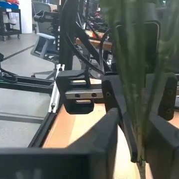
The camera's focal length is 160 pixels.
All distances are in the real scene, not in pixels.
Pixel (165, 97) and pixel (45, 151) are 0.146 meters apart.
Between pixel (45, 151) and pixel (165, 97), the one more in the foreground is pixel (45, 151).
For pixel (75, 119) versus pixel (6, 106), the deeper object is pixel (6, 106).
